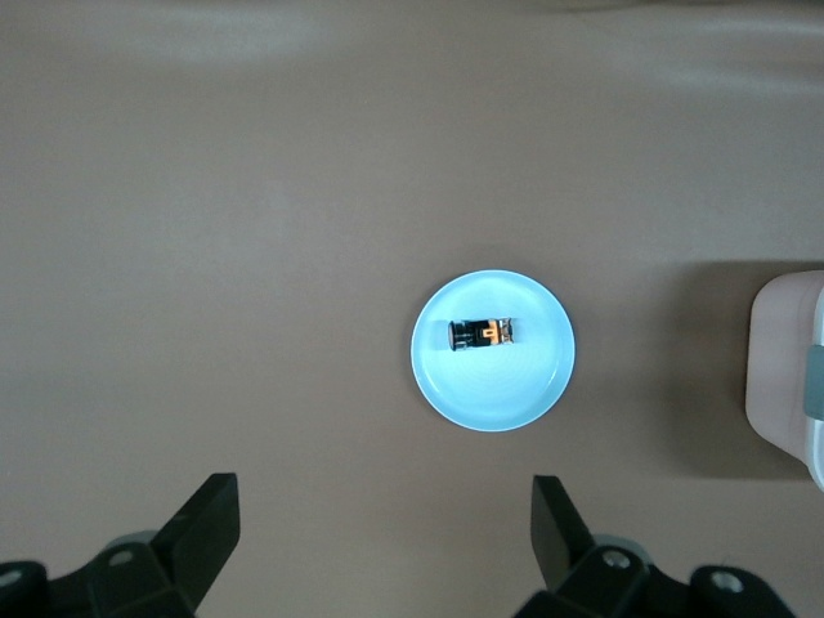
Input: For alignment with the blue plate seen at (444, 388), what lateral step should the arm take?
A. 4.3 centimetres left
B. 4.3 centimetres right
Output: B.
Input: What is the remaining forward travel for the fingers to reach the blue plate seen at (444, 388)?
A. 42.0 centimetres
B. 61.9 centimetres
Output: A.
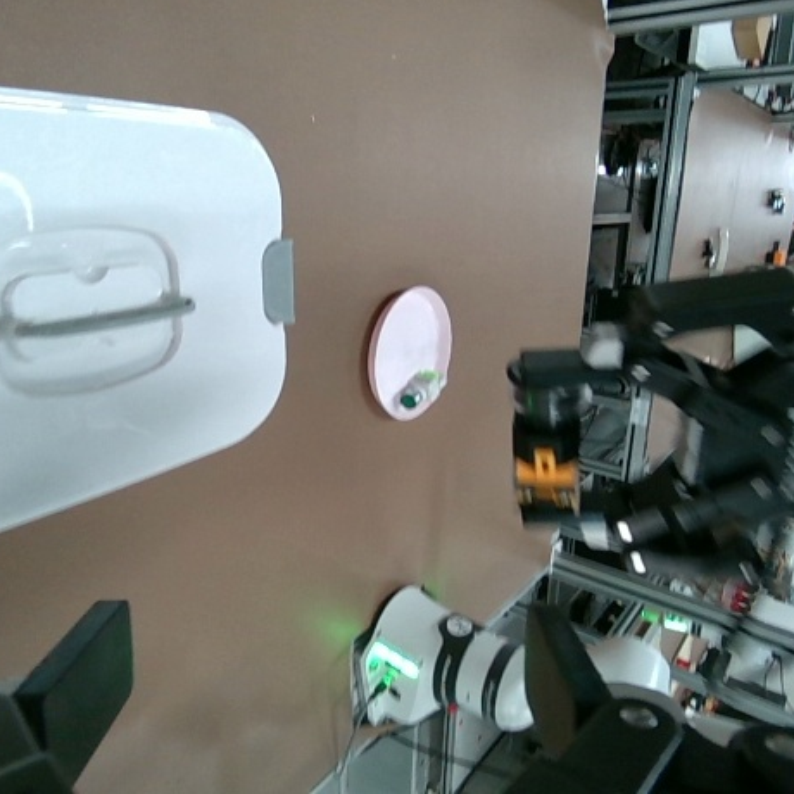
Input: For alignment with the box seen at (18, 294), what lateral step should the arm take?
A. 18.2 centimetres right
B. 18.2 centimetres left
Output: B.
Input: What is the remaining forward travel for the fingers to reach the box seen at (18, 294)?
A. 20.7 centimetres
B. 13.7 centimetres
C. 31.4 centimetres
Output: A.
